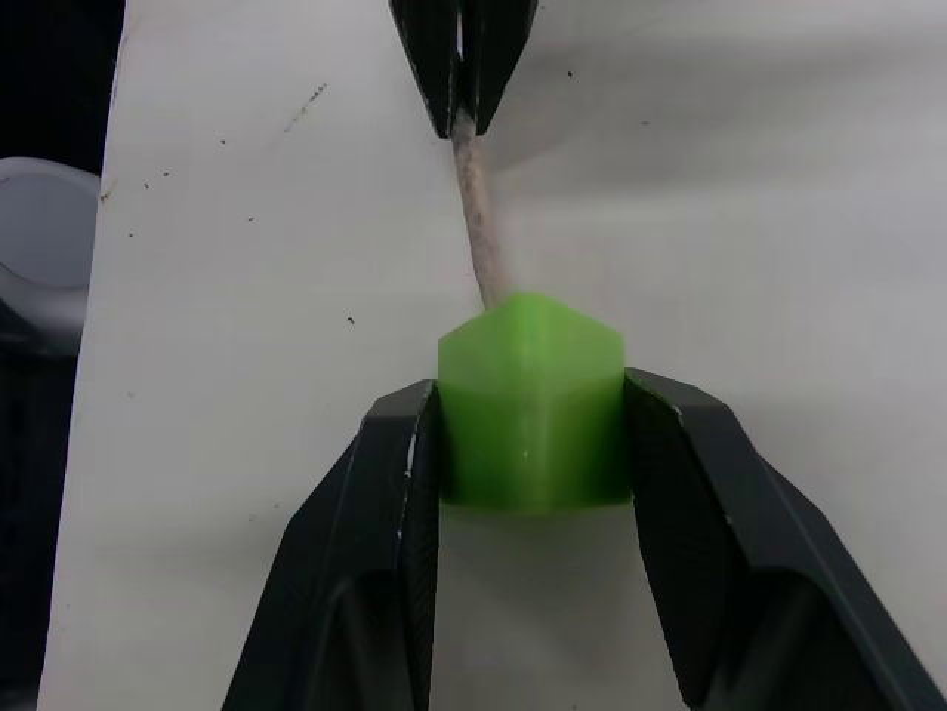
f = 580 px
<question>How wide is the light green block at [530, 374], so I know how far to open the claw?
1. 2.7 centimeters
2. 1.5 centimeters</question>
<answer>1. 2.7 centimeters</answer>
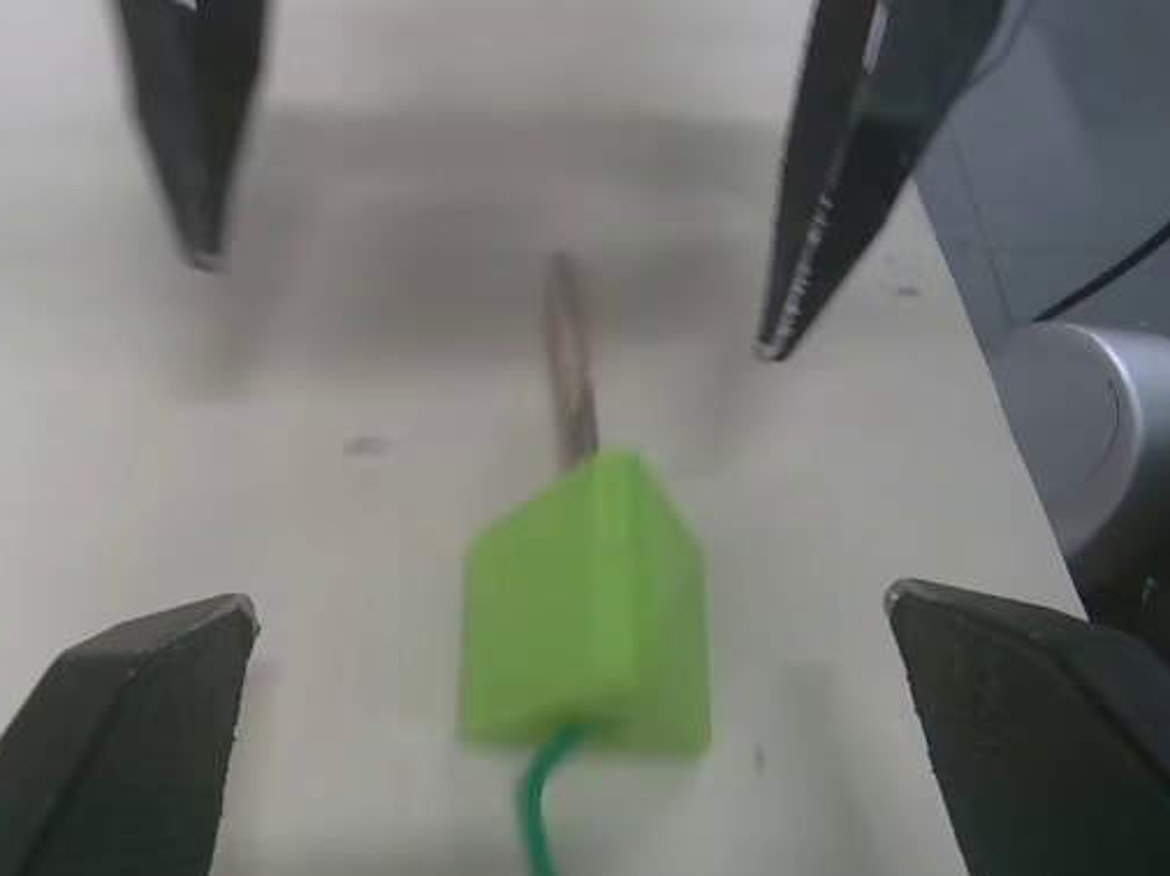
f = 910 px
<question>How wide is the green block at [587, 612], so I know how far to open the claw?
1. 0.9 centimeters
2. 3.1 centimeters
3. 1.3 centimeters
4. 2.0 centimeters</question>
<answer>2. 3.1 centimeters</answer>
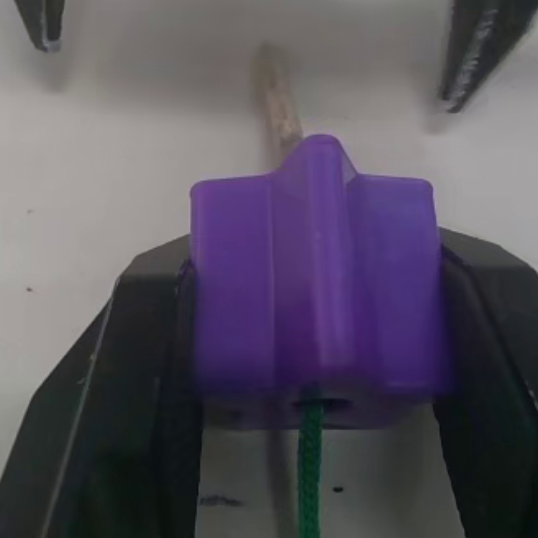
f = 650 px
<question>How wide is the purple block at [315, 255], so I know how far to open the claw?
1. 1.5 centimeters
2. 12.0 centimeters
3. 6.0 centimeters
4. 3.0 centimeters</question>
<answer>4. 3.0 centimeters</answer>
